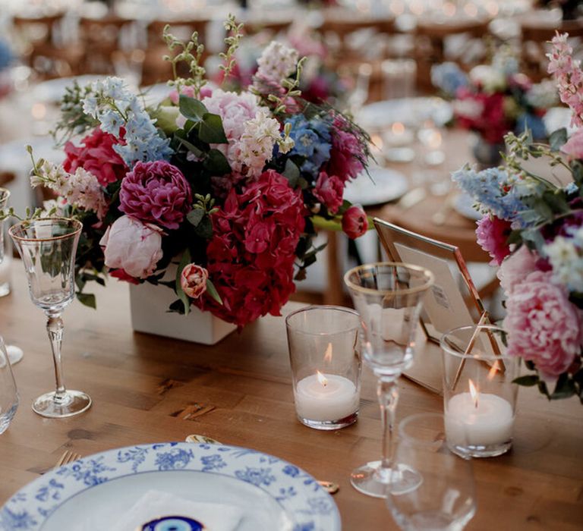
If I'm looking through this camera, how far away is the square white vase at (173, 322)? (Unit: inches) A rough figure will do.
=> That's 61 inches.
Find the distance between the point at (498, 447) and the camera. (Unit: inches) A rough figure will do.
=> 50 inches or so.
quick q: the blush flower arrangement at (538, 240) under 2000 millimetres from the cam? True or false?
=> true
